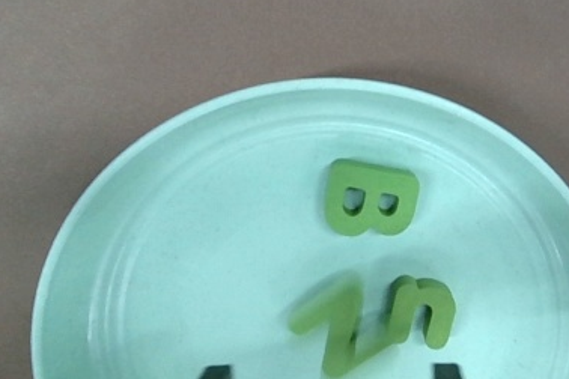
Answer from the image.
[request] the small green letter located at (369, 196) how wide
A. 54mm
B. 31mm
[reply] B
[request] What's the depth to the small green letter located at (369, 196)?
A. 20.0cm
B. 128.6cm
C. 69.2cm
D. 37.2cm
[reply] A
